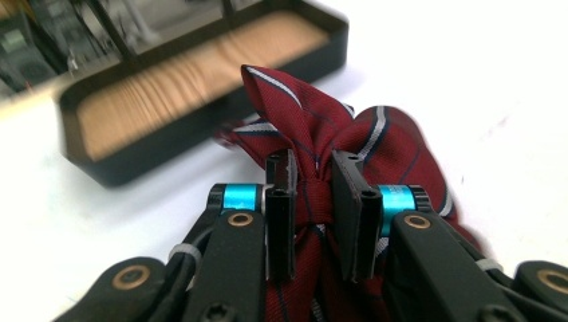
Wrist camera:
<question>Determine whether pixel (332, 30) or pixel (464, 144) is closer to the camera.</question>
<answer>pixel (464, 144)</answer>
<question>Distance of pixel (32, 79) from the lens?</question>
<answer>1.068 m</answer>
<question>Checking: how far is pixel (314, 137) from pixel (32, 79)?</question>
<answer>1.363 m</answer>
